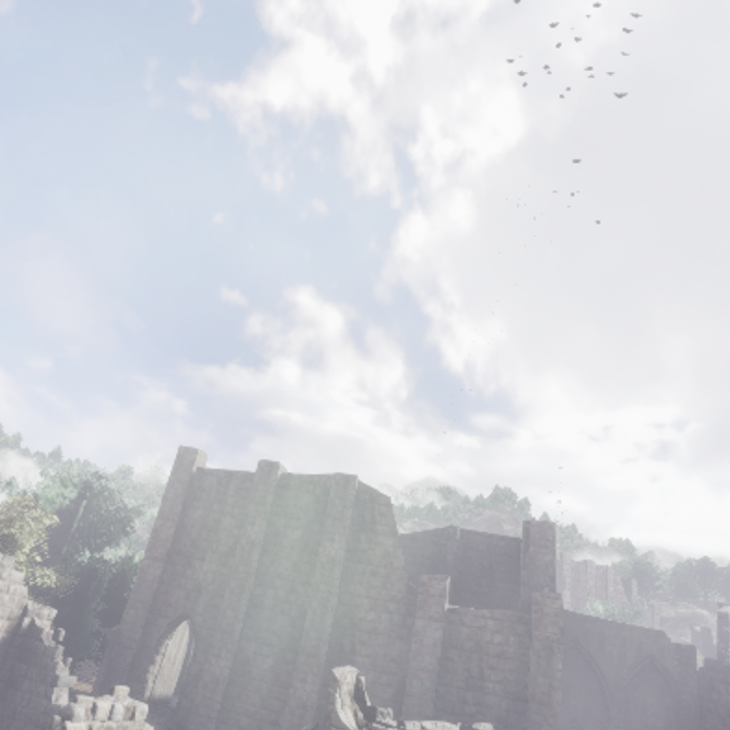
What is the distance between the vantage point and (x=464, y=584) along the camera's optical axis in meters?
37.4

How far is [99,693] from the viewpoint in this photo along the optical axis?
93.1 ft

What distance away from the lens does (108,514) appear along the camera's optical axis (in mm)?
40465

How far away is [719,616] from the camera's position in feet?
135

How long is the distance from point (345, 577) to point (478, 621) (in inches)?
253

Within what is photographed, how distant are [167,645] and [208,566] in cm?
394

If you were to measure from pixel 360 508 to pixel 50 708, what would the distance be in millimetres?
14901

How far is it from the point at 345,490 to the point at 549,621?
1089 cm

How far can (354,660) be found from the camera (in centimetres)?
2809

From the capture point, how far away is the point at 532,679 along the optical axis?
26181 millimetres

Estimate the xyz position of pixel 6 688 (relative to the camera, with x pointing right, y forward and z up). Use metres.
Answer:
(-13.45, 23.11, -12.05)

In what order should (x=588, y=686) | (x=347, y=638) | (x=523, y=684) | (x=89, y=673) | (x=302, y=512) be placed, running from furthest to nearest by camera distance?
1. (x=89, y=673)
2. (x=588, y=686)
3. (x=302, y=512)
4. (x=347, y=638)
5. (x=523, y=684)

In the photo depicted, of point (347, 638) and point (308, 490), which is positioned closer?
point (347, 638)

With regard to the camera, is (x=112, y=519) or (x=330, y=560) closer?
(x=330, y=560)

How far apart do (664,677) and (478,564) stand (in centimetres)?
1097

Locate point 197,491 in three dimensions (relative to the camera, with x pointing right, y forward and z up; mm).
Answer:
(-9226, 32982, -6921)

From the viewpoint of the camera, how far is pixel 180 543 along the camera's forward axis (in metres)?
31.9

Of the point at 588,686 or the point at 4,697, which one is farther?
the point at 588,686

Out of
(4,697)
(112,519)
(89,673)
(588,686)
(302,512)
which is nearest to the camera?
(4,697)

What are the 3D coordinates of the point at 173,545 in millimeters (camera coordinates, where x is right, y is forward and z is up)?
(-10111, 31869, -9439)

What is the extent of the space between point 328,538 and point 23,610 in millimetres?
13228

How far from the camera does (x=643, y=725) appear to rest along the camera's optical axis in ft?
111

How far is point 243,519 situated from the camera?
31779 millimetres
